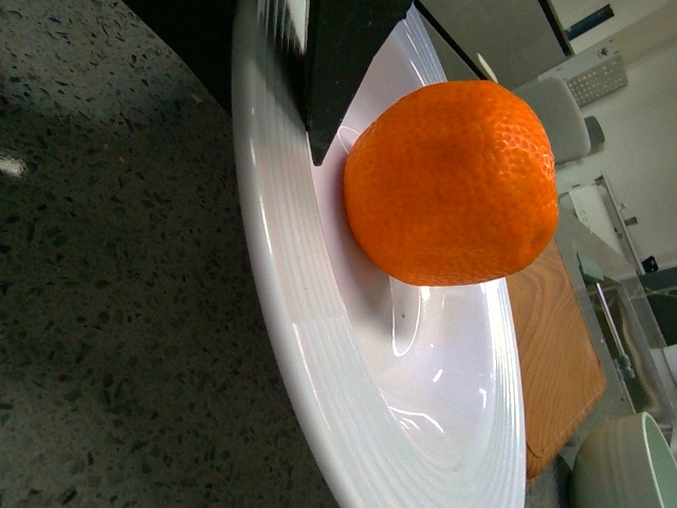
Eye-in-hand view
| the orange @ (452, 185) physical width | 68 mm |
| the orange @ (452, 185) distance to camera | 122 mm |
